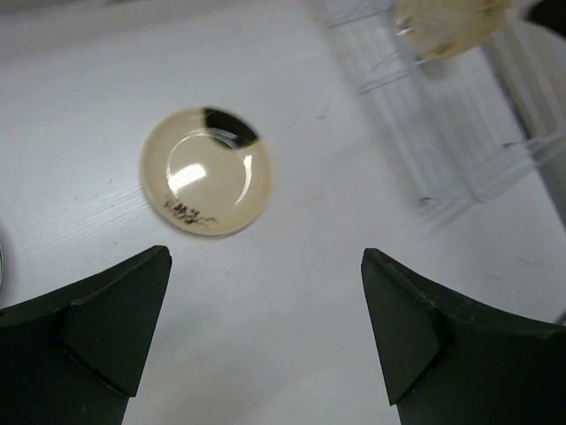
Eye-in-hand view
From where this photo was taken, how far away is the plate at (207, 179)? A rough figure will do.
~16in.
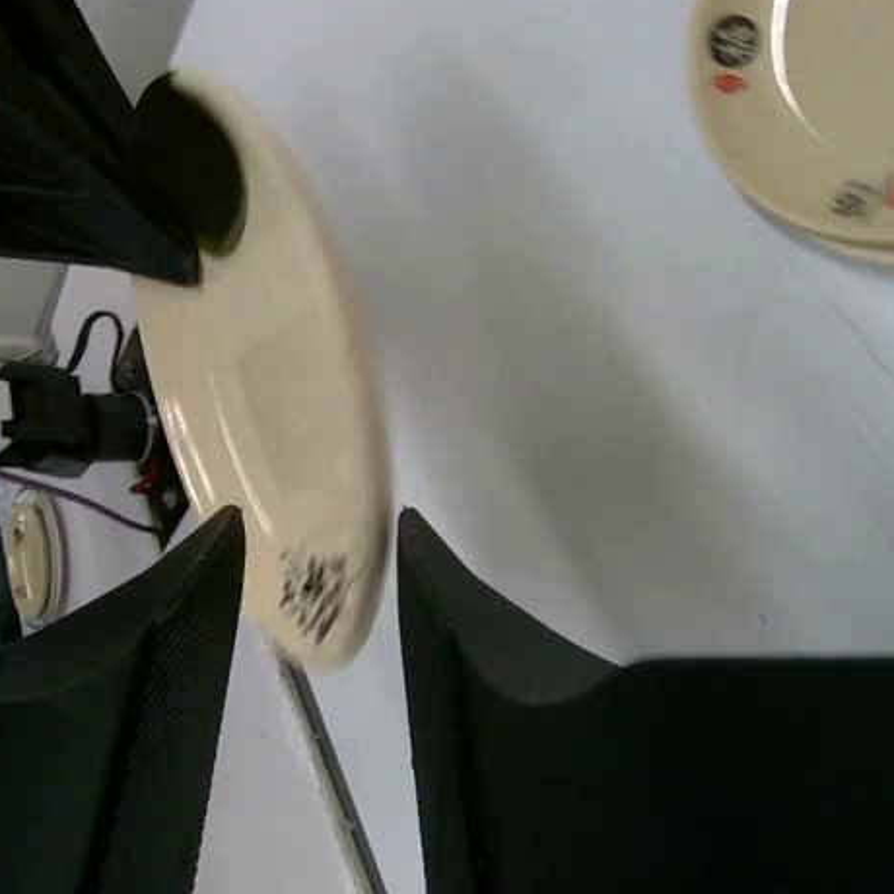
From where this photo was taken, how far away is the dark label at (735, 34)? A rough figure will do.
~11in.
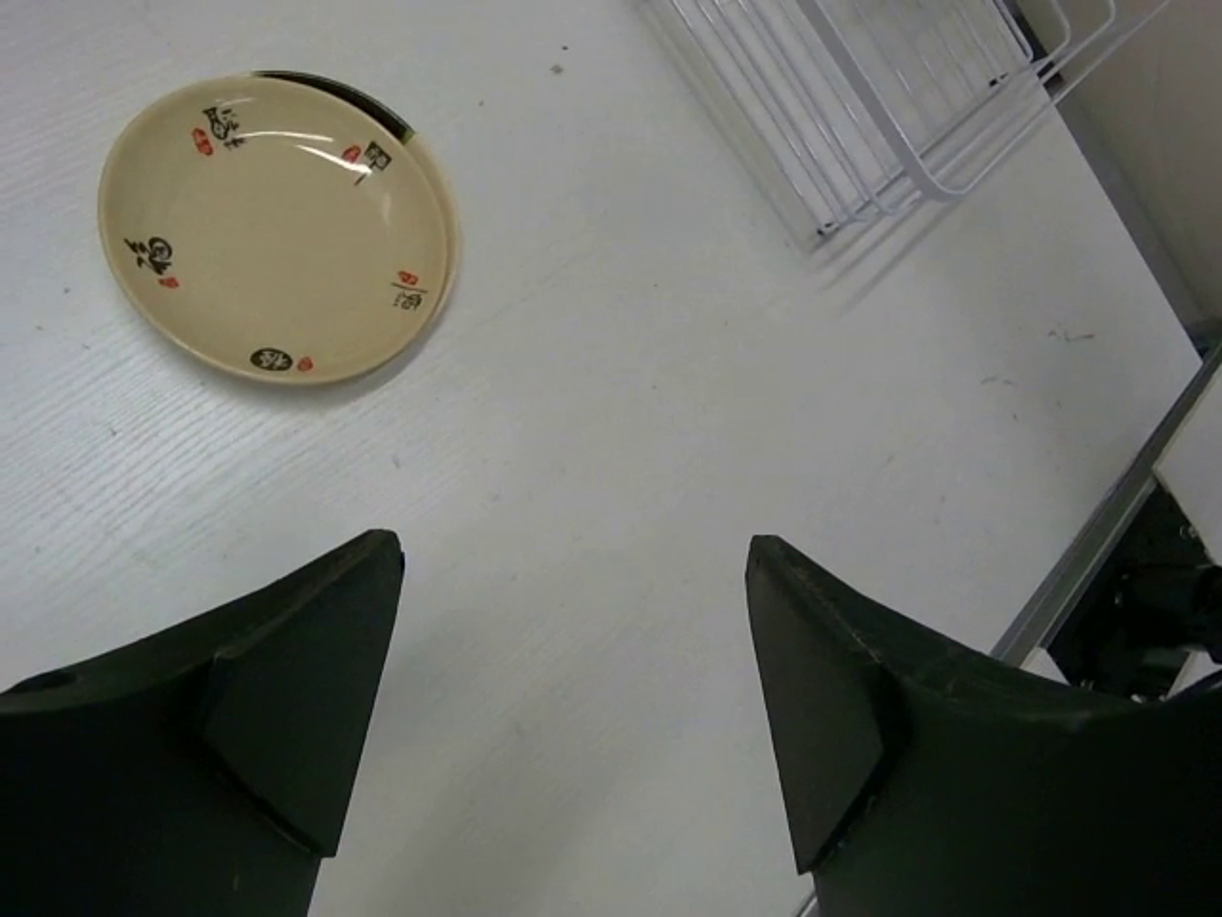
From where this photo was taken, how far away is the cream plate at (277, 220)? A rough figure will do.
~15in.
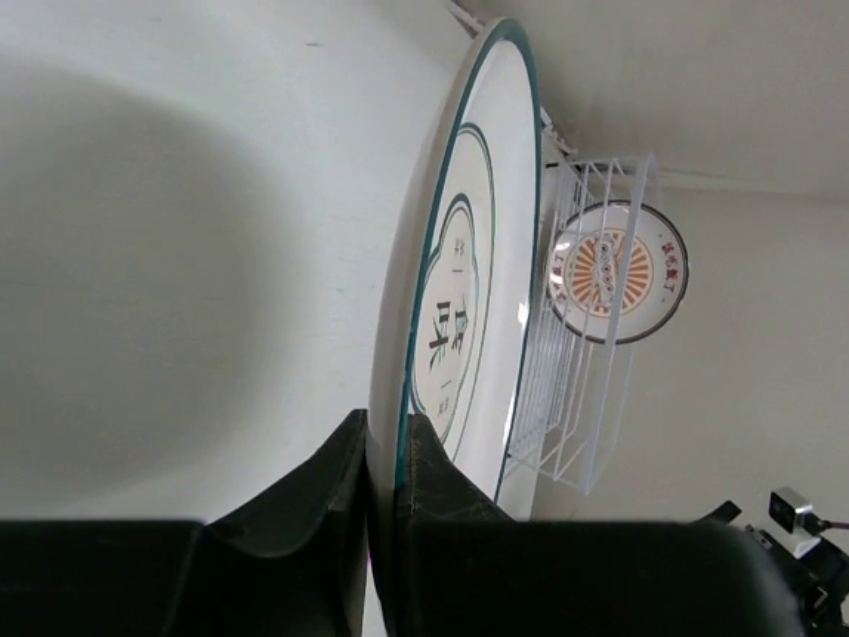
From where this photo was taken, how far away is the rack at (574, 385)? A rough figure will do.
~39in.
